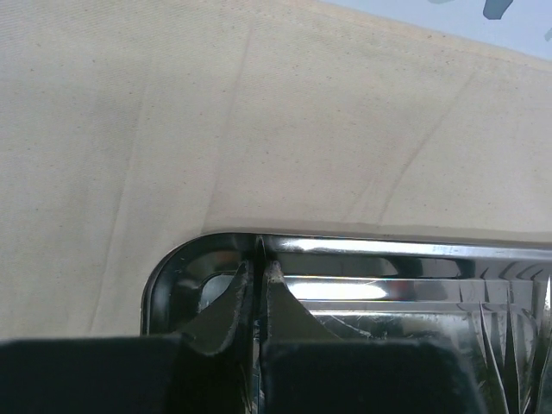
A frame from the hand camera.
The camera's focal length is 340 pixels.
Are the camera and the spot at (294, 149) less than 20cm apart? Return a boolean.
True
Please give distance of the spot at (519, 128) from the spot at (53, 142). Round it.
Somewhere around 20cm.
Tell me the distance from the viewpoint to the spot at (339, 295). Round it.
15cm, roughly.
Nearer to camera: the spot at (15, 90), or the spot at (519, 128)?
Should be the spot at (15, 90).
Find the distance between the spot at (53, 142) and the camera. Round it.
Somewhere near 13cm.
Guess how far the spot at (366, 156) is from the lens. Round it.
15cm or so.
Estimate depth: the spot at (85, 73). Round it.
I'd say 12cm.
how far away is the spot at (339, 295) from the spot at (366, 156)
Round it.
6cm or so.
